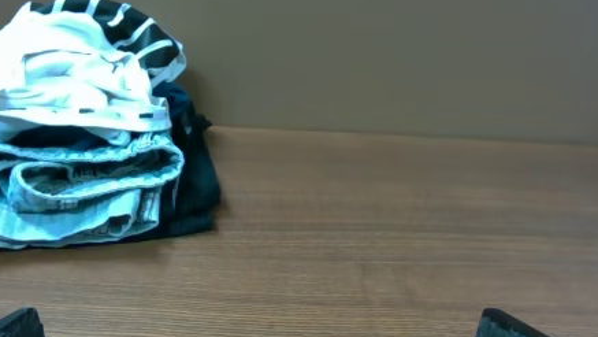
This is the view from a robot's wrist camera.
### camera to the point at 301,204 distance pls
463 mm.

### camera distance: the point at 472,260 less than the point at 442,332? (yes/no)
No.

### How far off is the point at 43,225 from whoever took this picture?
341 mm.

